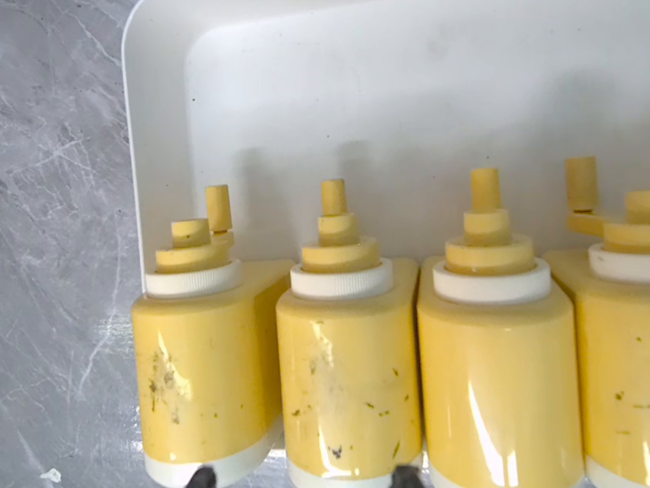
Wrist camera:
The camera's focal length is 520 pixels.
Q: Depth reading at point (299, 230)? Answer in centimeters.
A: About 24.8 cm
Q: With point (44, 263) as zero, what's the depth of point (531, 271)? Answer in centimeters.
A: About -13.1 cm
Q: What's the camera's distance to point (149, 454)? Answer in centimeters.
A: About 18.3 cm
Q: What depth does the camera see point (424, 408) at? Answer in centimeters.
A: About 17.4 cm
